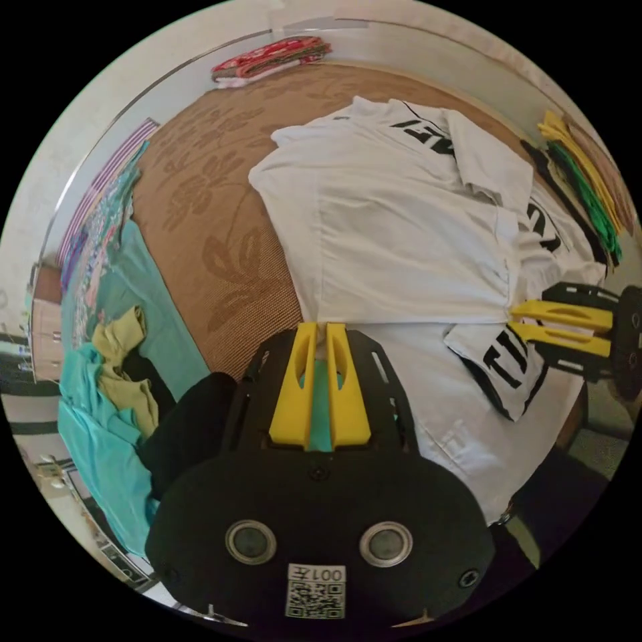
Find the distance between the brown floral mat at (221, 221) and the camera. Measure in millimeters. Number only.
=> 257
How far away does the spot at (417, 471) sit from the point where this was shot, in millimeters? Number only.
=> 45
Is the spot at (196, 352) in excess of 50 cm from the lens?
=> No.
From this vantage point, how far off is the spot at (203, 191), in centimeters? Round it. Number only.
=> 28
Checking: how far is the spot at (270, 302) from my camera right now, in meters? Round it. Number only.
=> 0.22
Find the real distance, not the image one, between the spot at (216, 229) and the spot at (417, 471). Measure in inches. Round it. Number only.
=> 14
